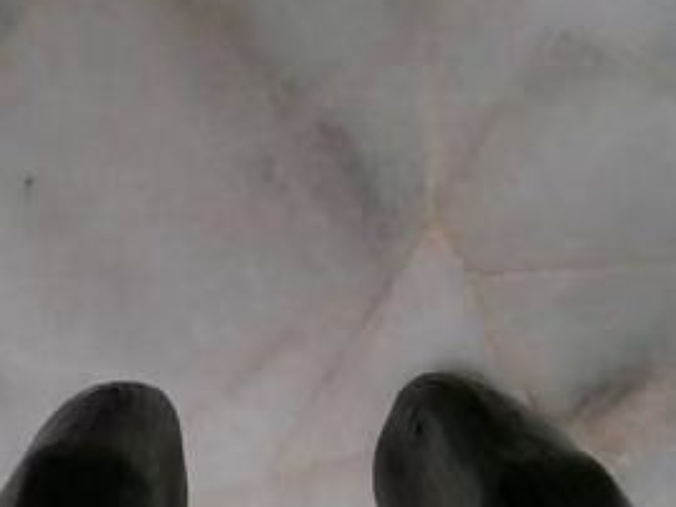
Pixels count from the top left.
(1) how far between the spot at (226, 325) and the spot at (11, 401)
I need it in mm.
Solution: 158 mm
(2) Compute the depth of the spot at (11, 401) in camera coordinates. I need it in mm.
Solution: 681 mm
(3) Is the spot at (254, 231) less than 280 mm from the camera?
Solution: no
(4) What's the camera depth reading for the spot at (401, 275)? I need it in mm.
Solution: 674 mm
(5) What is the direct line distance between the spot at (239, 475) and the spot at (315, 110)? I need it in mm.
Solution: 243 mm
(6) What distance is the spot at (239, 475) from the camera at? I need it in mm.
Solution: 664 mm
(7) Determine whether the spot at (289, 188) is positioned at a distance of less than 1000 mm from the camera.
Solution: yes
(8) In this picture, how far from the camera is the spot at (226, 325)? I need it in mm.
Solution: 676 mm
